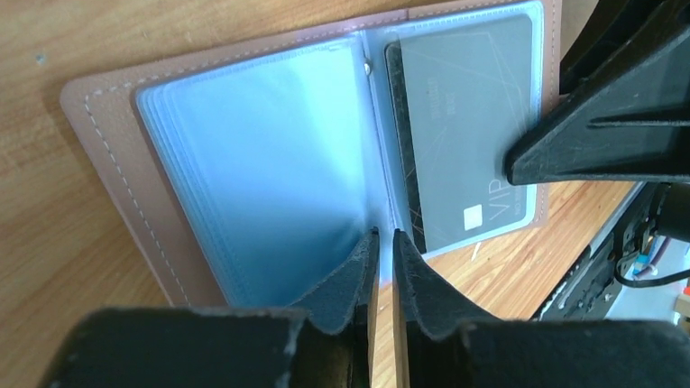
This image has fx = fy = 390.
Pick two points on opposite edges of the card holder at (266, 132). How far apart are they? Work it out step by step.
Actual size ~ 14.5 cm
Edges: (117, 206), (543, 110)
Size in pixels = sqrt((543 - 117)**2 + (206 - 110)**2) = 437 px
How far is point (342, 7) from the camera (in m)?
0.125
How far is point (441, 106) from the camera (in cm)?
13.9
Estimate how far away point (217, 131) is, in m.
0.103
